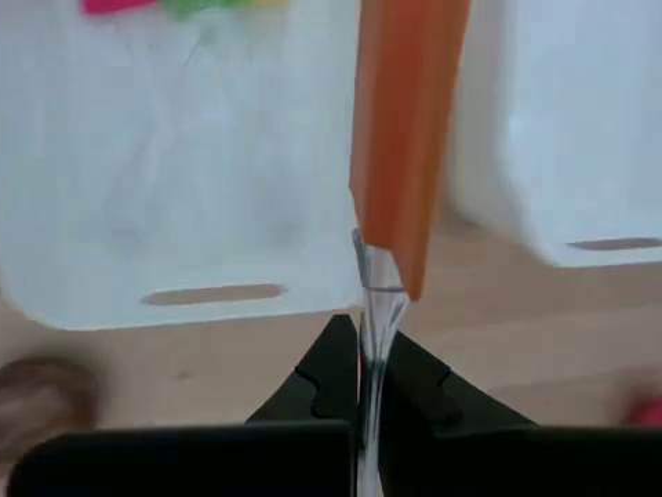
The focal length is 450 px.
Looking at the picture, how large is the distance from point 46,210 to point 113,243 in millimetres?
35

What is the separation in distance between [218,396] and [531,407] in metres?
0.21

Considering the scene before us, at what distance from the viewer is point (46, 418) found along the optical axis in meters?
0.22

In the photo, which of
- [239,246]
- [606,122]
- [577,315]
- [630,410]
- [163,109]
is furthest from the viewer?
[630,410]

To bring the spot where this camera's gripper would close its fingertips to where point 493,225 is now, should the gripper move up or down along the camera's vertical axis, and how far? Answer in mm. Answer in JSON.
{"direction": "up", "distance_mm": 31}

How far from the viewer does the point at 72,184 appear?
211mm

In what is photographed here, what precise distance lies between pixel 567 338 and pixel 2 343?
338 mm

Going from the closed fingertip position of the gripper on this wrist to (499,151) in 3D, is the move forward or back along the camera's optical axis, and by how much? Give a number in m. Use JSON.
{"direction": "forward", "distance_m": 0.090}

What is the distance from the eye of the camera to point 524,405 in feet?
1.01

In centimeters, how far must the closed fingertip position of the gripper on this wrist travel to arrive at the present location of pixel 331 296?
14.6

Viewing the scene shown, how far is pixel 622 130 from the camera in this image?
0.27 m

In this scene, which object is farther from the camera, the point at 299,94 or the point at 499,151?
the point at 299,94

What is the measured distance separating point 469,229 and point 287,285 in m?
0.11

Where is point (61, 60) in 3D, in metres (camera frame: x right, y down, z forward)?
(-0.123, -0.086, 0.198)

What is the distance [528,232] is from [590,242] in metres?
0.13

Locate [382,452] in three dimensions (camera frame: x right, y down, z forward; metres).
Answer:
(0.010, 0.038, 0.083)

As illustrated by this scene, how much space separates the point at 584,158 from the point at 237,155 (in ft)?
0.67

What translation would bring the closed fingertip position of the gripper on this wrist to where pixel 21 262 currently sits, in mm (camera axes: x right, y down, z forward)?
(-115, -15, 42)

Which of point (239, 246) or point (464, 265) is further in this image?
point (464, 265)

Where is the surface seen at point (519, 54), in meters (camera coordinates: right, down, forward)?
(0.103, -0.106, 0.247)

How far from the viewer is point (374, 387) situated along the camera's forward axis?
0.08 meters

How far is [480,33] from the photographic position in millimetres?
215

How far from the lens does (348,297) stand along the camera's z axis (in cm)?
25.8

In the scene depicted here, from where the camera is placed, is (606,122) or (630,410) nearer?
(606,122)

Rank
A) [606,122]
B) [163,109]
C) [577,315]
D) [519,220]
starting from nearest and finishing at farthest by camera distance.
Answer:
[519,220] → [163,109] → [606,122] → [577,315]

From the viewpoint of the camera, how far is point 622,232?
290mm

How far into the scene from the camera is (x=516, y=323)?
292mm
